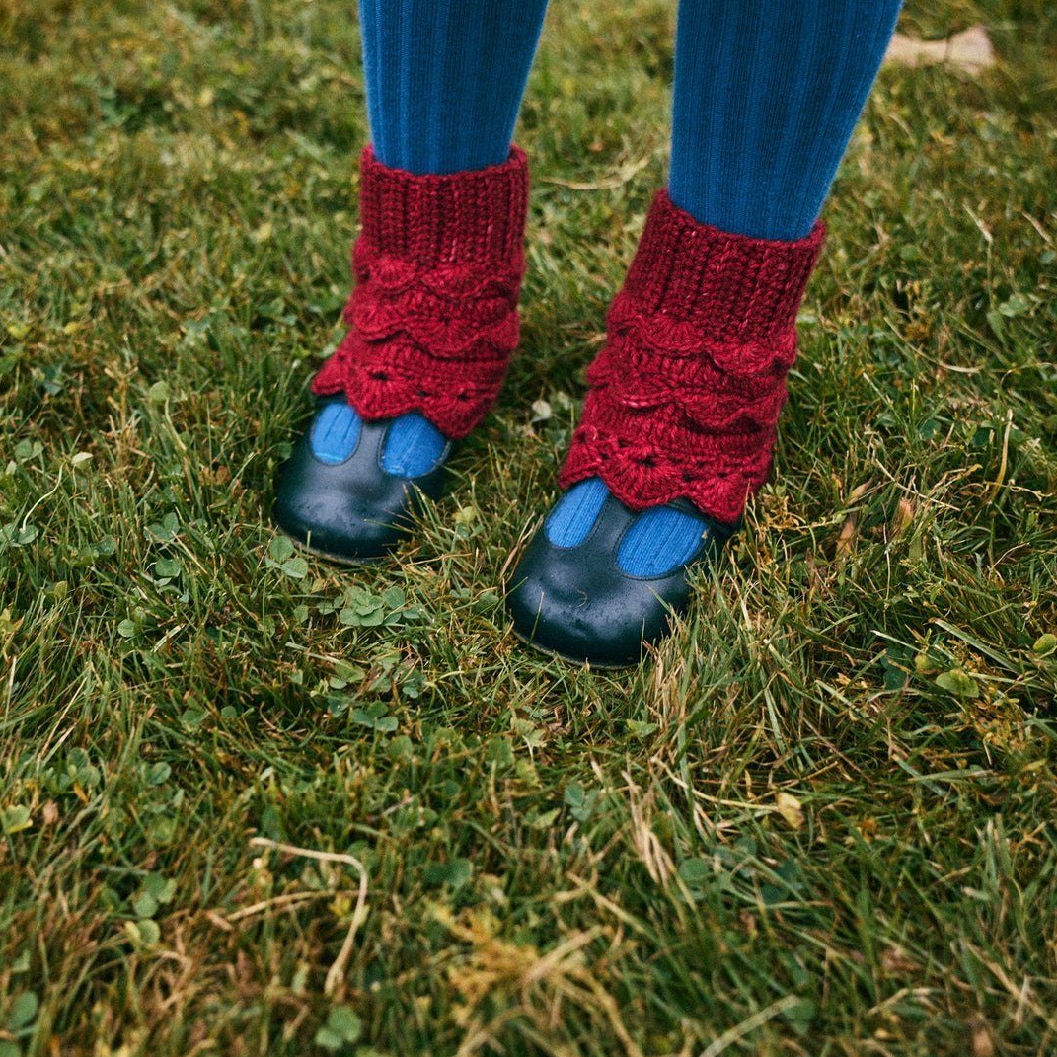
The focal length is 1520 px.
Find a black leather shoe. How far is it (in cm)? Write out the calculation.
Position in the image: (607, 576)
Opposite edges: (512, 622), (737, 521)
Span in the image = sqrt((737 - 512)^2 + (622 - 521)^2) = 247 px
True span ≈ 8.5 cm
Depth = focal length * true span / span in the image = 1520 * 8.5 / 247 = 52.3 cm
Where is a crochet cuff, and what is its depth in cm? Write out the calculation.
Position in the image: (692, 365)
Opposite edges: (645, 506), (735, 237)
Span in the image = sqrt((735 - 645)^2 + (506 - 237)^2) = 284 px
True span ≈ 10.0 cm
Depth = focal length * true span / span in the image = 1520 * 10.0 / 284 = 53.5 cm
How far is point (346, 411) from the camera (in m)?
0.578
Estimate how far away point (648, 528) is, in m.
0.535
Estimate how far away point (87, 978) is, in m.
0.431
